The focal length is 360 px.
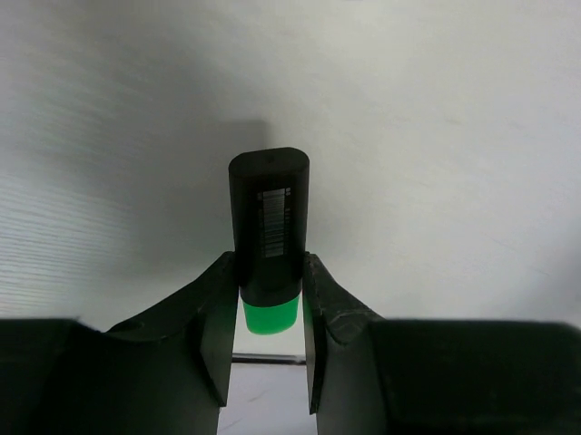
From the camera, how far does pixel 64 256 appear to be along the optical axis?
5.90 inches

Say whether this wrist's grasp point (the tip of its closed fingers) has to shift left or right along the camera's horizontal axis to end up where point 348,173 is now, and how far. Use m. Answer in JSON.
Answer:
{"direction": "right", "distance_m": 0.032}

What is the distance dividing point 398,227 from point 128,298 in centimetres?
14.4

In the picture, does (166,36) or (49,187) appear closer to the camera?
(166,36)

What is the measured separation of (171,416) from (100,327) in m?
0.156

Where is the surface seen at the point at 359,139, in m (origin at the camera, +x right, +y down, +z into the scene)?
(0.030, -0.032, 0.138)

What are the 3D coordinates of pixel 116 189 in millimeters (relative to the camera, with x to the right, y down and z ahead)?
(-61, -11, 131)

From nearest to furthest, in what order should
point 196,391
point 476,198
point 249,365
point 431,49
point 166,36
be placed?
point 196,391, point 166,36, point 431,49, point 476,198, point 249,365

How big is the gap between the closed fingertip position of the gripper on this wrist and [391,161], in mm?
66

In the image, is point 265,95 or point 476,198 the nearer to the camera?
point 265,95

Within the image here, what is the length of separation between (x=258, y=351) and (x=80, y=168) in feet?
0.630

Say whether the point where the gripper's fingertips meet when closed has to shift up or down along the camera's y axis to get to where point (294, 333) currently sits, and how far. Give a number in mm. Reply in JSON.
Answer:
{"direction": "down", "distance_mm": 64}

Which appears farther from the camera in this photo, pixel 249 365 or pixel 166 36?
pixel 249 365

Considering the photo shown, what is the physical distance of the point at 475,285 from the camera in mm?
265

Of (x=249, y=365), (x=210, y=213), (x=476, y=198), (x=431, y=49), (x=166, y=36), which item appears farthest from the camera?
(x=249, y=365)

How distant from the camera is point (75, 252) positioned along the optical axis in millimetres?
149

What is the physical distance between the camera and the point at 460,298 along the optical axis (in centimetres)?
27.7

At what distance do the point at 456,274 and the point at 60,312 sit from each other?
0.240 meters

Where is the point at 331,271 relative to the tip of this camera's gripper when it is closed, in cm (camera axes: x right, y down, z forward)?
(3.3, 1.2, 5.6)

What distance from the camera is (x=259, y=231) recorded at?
0.123 metres

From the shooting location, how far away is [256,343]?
0.255 m

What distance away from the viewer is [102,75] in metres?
0.101

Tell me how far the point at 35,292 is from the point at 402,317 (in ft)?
0.793

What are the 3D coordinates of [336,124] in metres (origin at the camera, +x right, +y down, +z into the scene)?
(0.019, -0.036, 0.131)

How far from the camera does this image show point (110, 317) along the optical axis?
0.624ft

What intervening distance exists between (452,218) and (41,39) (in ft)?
0.627

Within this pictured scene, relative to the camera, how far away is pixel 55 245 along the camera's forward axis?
0.144 meters
